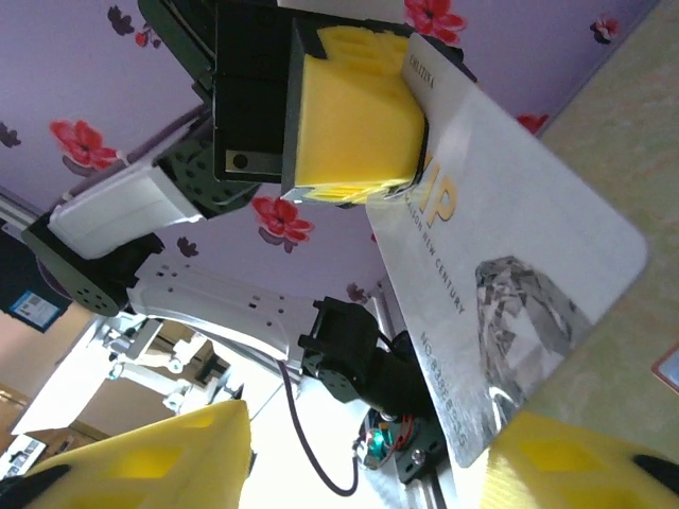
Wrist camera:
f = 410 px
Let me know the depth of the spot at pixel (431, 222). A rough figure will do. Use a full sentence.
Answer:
From the look of it, the spot at pixel (431, 222) is 90 millimeters from the camera.
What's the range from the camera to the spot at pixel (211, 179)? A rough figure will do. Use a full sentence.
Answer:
The camera is separated from the spot at pixel (211, 179) by 271 millimeters.
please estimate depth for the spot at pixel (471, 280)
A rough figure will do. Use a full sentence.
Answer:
From the viewpoint of this photo, the spot at pixel (471, 280) is 74 millimeters away.
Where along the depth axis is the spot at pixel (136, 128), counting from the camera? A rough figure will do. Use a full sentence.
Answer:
The spot at pixel (136, 128) appears at a camera distance of 667 millimeters.
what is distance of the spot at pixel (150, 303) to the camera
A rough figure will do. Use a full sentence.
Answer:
Along the camera's viewing axis, the spot at pixel (150, 303) is 421 millimeters out.
